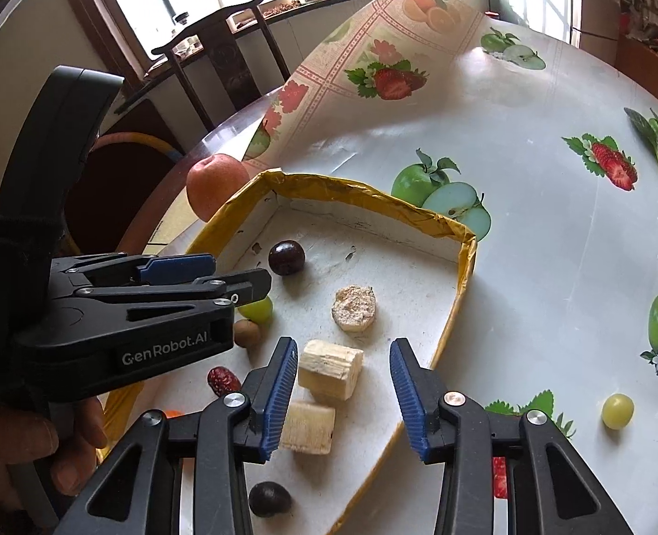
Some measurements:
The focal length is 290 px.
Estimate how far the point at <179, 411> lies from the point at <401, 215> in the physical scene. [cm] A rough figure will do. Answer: About 23 cm.
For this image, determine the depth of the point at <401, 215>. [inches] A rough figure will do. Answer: About 8 in.
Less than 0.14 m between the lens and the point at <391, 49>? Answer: No.
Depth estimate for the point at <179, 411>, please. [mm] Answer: About 191 mm.
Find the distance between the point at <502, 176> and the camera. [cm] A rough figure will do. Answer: About 20 cm.
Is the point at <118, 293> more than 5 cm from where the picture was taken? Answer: Yes.
